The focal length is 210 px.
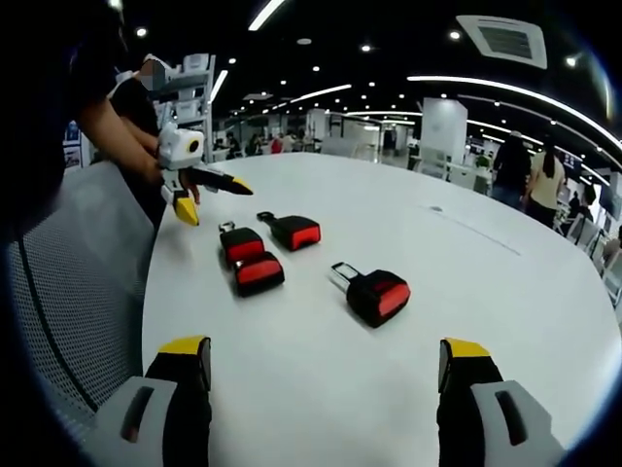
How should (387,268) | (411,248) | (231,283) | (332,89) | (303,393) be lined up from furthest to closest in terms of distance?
(332,89), (411,248), (387,268), (231,283), (303,393)

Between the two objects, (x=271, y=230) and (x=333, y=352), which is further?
(x=271, y=230)

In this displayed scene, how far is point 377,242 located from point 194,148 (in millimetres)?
351

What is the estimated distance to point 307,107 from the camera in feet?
18.264

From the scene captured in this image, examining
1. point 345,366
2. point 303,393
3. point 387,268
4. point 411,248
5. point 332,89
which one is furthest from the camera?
point 332,89

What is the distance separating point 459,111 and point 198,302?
5527mm

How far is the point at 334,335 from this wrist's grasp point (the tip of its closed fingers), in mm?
43

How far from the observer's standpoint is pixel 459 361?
67mm

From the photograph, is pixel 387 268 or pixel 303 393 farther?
pixel 387 268

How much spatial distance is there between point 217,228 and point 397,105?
6.423 m

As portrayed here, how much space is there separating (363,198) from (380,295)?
1.206ft

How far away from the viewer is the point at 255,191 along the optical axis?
560 millimetres

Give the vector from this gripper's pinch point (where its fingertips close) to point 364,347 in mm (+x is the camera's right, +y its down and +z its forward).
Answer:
(35, 25, 25)

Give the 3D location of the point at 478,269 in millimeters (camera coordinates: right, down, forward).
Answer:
(239, 41, 237)

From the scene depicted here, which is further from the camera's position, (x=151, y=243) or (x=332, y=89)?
(x=332, y=89)

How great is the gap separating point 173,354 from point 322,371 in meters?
0.104

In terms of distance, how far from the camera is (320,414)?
10.1 cm

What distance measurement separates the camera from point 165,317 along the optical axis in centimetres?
16.0

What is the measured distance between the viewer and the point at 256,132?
544.4 centimetres

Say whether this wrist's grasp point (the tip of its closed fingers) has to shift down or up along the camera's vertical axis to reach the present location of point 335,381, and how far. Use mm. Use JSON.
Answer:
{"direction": "down", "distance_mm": 39}

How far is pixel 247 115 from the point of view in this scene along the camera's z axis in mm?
5357

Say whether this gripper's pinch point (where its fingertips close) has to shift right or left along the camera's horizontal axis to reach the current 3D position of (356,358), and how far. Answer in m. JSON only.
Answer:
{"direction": "right", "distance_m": 0.026}

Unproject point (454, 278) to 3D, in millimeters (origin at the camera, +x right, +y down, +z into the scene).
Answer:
(178, 48, 224)

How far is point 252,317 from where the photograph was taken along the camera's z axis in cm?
17.7

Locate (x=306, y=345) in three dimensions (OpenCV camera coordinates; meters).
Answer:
(-0.009, 0.084, 0.153)

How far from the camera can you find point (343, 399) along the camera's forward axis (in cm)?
11.1

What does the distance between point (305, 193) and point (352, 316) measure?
0.405 m
